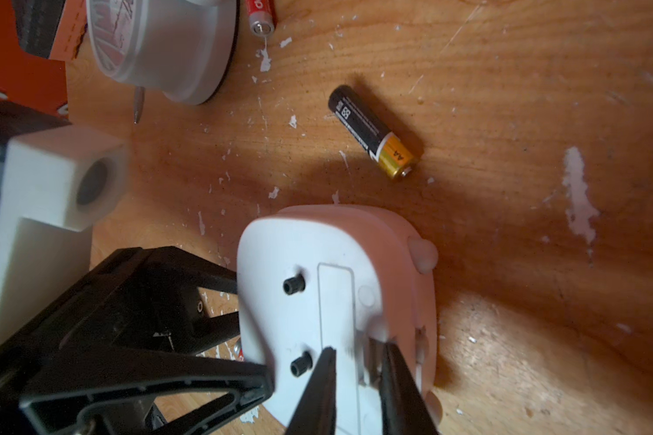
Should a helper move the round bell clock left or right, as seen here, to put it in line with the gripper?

Right.

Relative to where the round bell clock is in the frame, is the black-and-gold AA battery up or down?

Down.

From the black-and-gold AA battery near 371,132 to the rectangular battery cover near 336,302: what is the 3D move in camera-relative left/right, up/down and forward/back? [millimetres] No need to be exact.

Left 13 millimeters, down 60 millimeters, back 20 millimeters.

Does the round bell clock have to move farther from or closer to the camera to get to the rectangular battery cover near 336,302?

Closer.

